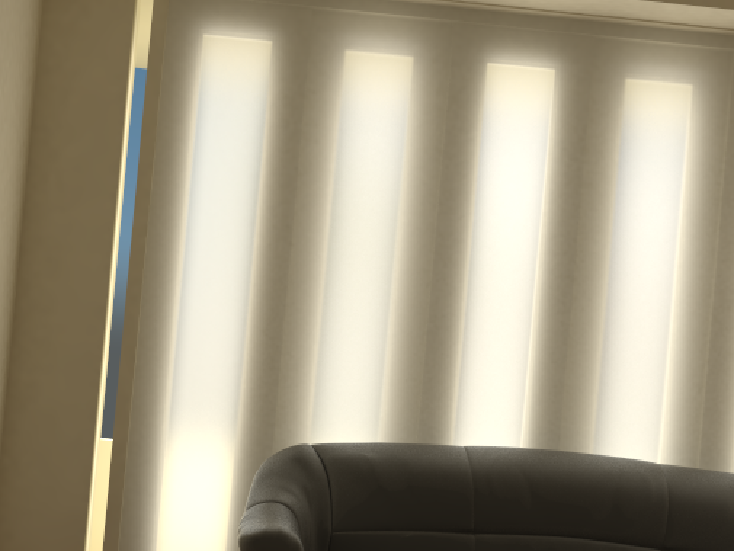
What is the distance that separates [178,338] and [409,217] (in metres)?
1.00

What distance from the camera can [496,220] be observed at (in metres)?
5.04

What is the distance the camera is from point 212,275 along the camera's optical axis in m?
4.93

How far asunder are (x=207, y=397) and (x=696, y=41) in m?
2.35

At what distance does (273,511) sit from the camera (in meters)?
4.28

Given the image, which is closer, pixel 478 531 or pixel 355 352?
pixel 478 531

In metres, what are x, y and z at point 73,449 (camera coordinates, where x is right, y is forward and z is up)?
(-1.12, 4.85, -0.67)

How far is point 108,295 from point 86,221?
11.6 inches

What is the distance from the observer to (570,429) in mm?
5013

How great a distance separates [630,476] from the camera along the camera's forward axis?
184 inches

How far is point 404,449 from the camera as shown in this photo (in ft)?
15.3

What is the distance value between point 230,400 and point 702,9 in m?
2.29

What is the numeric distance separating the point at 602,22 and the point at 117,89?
1899mm

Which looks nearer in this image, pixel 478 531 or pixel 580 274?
pixel 478 531

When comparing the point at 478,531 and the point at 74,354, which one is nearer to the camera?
the point at 478,531

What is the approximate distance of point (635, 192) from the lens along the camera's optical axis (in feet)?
16.7

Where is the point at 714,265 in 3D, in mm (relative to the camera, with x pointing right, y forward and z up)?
(1348, 5110, 36)

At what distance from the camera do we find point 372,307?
16.3 ft

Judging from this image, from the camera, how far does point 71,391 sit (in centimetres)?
486

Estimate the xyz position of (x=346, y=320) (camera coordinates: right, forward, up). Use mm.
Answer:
(-79, 4961, -174)

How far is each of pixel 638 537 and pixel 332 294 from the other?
1443 mm
